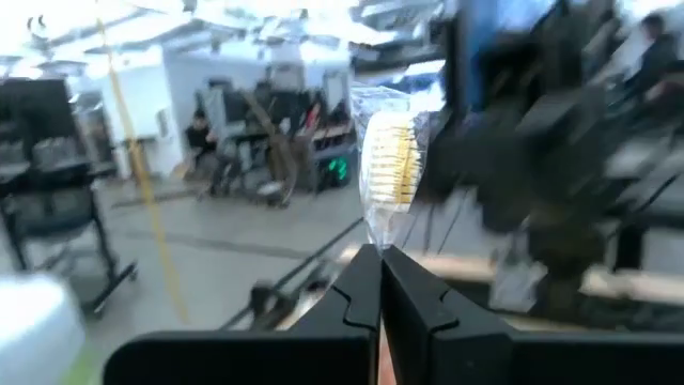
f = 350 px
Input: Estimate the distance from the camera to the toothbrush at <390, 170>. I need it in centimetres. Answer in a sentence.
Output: The picture puts the toothbrush at <390, 170> at a depth of 10 cm.
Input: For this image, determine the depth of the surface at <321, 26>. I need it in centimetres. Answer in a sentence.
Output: From the viewpoint of this photo, the surface at <321, 26> is 509 cm away.
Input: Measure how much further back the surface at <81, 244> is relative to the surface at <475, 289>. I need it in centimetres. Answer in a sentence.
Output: The surface at <81, 244> sits deeper in the scene than the surface at <475, 289>, by 245 cm.
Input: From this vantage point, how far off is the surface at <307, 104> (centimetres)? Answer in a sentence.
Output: The distance from the camera to the surface at <307, 104> comes out to 504 cm.
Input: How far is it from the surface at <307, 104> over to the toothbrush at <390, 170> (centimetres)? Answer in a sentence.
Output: The Euclidean distance from the surface at <307, 104> to the toothbrush at <390, 170> measures 514 cm.
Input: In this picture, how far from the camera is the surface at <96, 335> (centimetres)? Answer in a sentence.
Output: The depth of the surface at <96, 335> is 201 cm.
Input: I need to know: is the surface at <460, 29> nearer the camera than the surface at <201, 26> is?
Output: yes
